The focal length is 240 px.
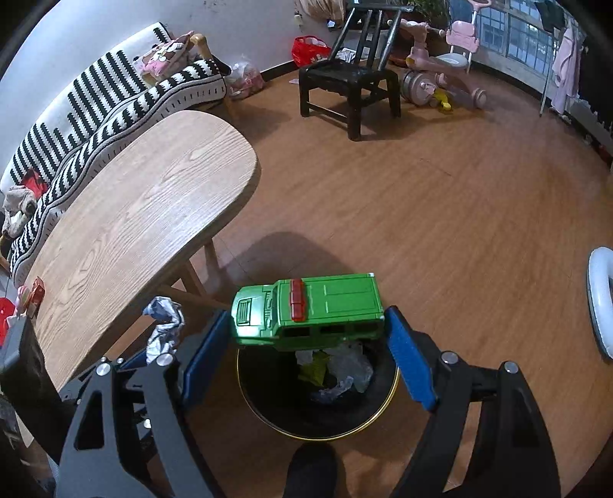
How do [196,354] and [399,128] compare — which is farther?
[399,128]

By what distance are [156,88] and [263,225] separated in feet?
2.78

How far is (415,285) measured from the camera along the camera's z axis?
22.64 inches

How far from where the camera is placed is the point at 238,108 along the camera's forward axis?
1403 mm

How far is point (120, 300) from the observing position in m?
0.19

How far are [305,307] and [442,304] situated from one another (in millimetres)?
567

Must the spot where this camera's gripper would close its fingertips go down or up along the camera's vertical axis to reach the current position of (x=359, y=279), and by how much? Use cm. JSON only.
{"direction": "up", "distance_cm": 2.3}

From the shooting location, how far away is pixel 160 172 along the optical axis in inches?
11.85

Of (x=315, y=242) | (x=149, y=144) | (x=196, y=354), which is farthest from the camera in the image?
(x=315, y=242)

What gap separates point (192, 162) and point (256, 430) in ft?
2.01

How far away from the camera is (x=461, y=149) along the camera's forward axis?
0.81 m

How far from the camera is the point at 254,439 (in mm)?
451

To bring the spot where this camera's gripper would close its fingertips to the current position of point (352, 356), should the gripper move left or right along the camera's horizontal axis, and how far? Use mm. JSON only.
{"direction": "right", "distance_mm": 93}

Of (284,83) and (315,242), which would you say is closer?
(315,242)

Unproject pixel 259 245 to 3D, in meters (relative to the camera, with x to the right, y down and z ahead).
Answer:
(-0.151, -0.018, 0.741)

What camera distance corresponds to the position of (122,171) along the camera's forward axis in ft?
1.19

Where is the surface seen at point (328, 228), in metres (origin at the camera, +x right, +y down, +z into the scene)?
(0.064, -0.069, 0.723)

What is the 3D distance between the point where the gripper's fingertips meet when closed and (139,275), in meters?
0.19

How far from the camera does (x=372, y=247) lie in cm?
65.9

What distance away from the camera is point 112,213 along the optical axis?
0.931 feet

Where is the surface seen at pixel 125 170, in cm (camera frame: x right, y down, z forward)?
(-38.2, -16.9, 36.0)

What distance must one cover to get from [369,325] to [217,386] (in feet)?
2.02

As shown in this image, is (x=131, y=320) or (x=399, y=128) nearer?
(x=131, y=320)

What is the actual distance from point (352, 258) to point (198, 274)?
19.90 inches

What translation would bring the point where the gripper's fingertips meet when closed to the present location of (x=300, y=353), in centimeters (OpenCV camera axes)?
(-1.7, 19.5, 36.9)

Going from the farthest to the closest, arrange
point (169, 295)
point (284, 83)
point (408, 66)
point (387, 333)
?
point (284, 83), point (408, 66), point (169, 295), point (387, 333)

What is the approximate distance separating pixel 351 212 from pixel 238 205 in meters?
0.55
